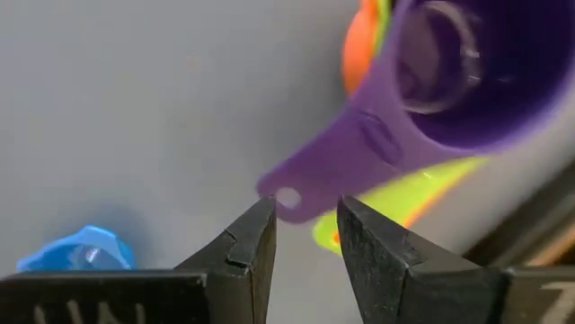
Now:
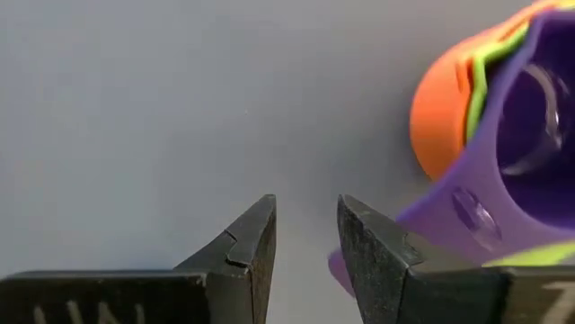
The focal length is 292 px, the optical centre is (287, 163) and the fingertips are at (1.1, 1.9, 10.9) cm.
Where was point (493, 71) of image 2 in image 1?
[395, 3]
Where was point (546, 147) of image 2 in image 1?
[465, 83]
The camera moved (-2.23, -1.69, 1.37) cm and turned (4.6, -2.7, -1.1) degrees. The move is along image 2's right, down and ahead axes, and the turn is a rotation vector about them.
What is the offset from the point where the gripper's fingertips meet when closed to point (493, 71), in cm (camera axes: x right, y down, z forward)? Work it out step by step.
Same point in image 1: (395, 3)
Lens distortion: small
Without the rotation = (395, 3) rotated by (-4.6, 2.7, 1.1) degrees = (409, 32)
Shift in x = 409 - 493 = -84 px
Pixels from centre = 409 - 287 = 122 px
Depth = (focal length * move right - pixels from centre * move ahead) / shift = (292 * (-2.23) - 122 * 1.37) / (-84) = (-651.16 - 167.14) / (-84) = -818.3 / (-84) = 9.7 cm
Right of the camera = (x - centre x) * depth / focal length = (493 - 287) * 9.7 / 292 = 6.8 cm
Down from the camera = (y - centre y) * depth / focal length = (71 - 163) * 9.7 / 292 = -3.1 cm
Offset = (right, down, depth) - fingertips = (6.8, -3.1, 9.7) - (1.1, 1.9, 10.9) = (5.7, -5.0, -1.2) cm
Between the fingers? no
